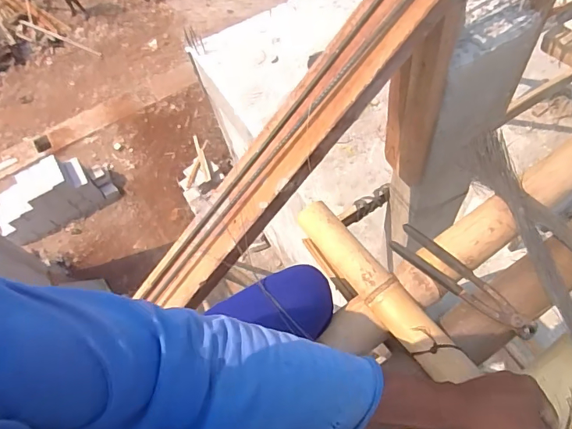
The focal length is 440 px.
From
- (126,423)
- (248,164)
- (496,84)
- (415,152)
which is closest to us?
(126,423)

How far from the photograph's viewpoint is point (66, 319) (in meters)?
0.276

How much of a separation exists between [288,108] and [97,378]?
51.3cm

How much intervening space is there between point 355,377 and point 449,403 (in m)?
0.085

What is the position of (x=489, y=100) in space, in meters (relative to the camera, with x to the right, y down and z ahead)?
(0.421, -0.236, 0.859)

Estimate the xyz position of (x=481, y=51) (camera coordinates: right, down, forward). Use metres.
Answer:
(0.335, -0.279, 0.714)

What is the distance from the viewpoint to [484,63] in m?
0.741

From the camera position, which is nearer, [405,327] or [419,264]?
[405,327]

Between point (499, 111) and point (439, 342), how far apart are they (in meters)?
0.609

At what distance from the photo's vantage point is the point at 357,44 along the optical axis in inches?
24.75

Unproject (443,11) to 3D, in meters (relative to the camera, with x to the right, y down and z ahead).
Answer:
(0.216, -0.278, 0.575)

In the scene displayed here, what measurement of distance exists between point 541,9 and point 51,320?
0.871 m

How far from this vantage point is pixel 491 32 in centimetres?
73.7

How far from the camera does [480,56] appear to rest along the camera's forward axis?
714mm

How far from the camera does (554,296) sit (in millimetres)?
577

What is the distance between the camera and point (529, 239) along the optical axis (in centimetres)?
59.9

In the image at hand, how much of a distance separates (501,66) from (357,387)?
70.1 centimetres

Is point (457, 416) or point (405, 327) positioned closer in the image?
point (457, 416)

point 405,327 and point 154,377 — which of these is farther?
point 405,327

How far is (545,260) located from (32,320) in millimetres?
603

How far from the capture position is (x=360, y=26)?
629 millimetres

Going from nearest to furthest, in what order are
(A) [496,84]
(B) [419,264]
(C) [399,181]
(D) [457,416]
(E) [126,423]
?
(E) [126,423] < (D) [457,416] < (B) [419,264] < (A) [496,84] < (C) [399,181]

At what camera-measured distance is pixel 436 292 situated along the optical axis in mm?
610
